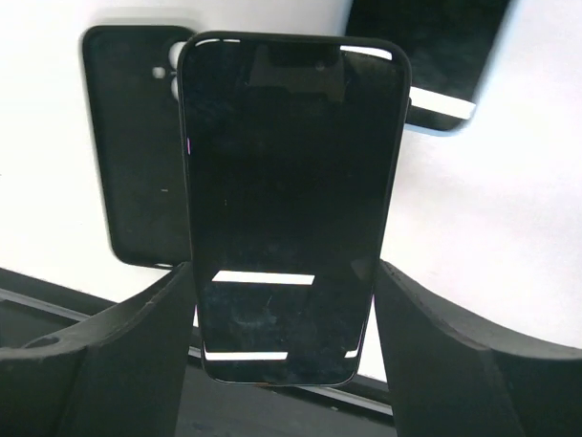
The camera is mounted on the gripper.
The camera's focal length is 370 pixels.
Say which is nearer to the lens: the spot at pixel (x=293, y=302) or the spot at pixel (x=155, y=27).

The spot at pixel (x=293, y=302)

In this image, which is closer: the spot at pixel (x=275, y=280) or the spot at pixel (x=550, y=347)?

The spot at pixel (x=550, y=347)

The spot at pixel (x=472, y=207): less than 40 cm from camera? Answer yes or no.

Yes

Quick one: depth of the spot at pixel (x=231, y=121)?

12.1 cm

How far is the spot at pixel (x=463, y=394) from me, looking through this camera?

7.2 cm

